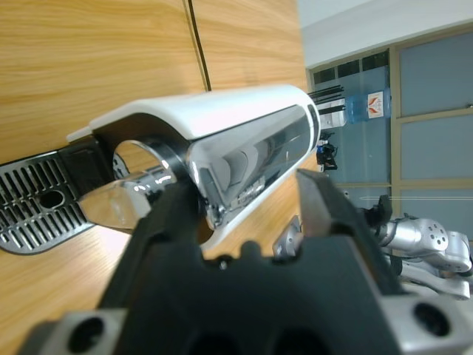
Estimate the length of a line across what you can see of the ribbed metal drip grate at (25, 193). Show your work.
Physical size ~ 8.1 cm
Opposite edges: (11, 163), (51, 246)
Size in pixels = sqrt((51 - 11)**2 + (246 - 163)**2) = 92 px
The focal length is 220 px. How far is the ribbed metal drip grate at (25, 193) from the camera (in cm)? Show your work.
Depth = focal length * physical size / size in pixels = 220 * 8.1 / 92 = 19.4 cm
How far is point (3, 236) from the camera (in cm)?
17.7
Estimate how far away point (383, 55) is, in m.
2.18
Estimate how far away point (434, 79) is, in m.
2.10
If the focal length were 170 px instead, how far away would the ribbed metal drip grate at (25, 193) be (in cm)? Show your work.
Depth = focal length * physical size / size in pixels = 170 * 8.1 / 92 = 15.0 cm
